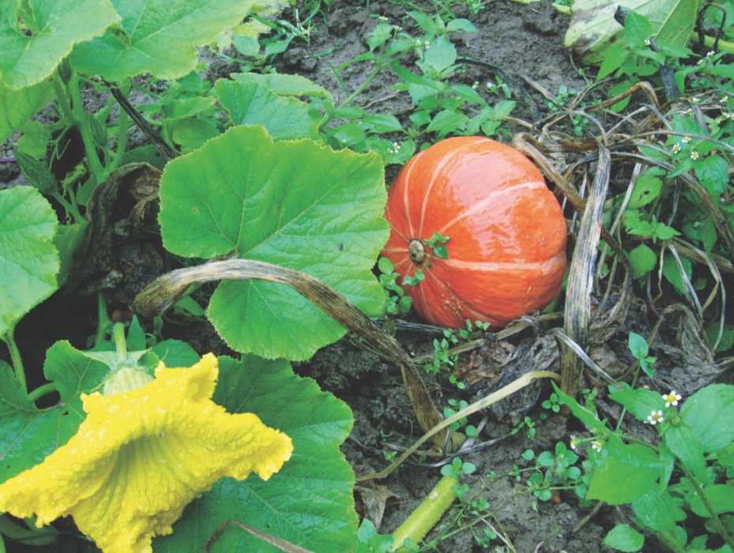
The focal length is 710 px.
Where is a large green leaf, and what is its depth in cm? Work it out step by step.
Location: (278, 231)
Endpoints: (202, 148), (368, 313)
Size in the image = √((368 − 202)² + (313 − 148)²) = 234 px
Physical size ≈ 21.1 cm
Distance = focal length × physical size ÷ size in the image = 710 × 21.1 ÷ 234 = 64.0 cm
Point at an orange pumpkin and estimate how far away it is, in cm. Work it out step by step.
Location: (477, 233)
Endpoints: (431, 146), (521, 314)
Size in the image = √((521 − 431)² + (314 − 146)²) = 191 px
Physical size ≈ 21.8 cm
Distance = focal length × physical size ÷ size in the image = 710 × 21.8 ÷ 191 = 81.0 cm
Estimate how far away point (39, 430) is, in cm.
61.2
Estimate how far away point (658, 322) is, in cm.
80.5
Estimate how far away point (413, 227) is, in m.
0.866
